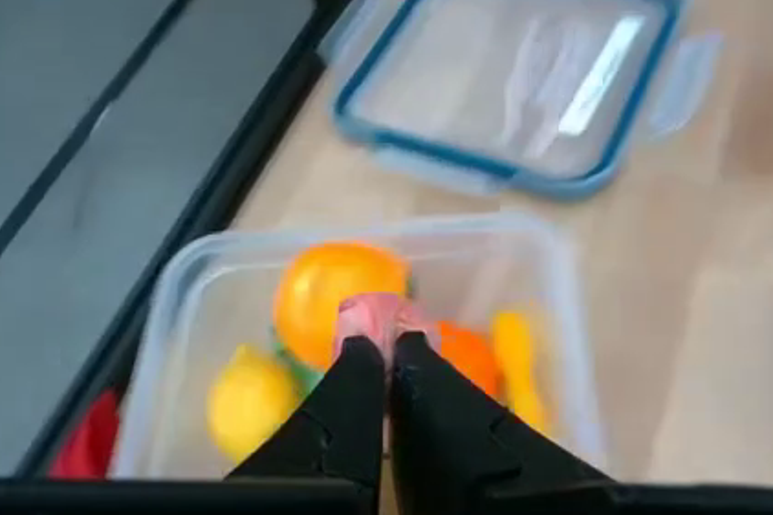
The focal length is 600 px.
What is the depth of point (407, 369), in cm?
8.9
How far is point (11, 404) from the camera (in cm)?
136.5
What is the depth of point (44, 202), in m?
1.683
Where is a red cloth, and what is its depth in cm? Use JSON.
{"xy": [87, 455], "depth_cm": 26.8}
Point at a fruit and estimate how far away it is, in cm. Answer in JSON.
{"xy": [253, 400], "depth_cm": 24.8}
